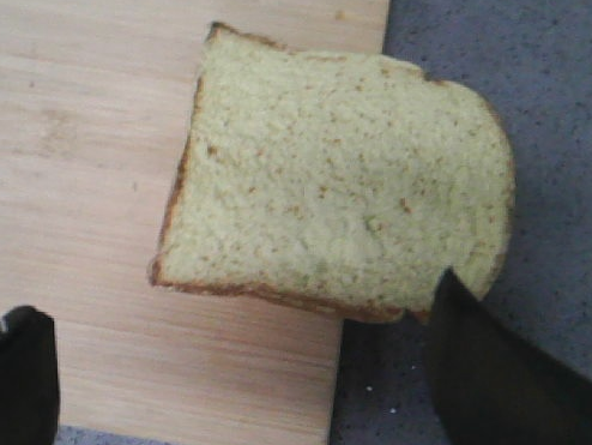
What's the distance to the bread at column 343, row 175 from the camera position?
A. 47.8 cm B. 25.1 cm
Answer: B. 25.1 cm
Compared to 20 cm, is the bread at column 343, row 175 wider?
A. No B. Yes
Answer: A. No
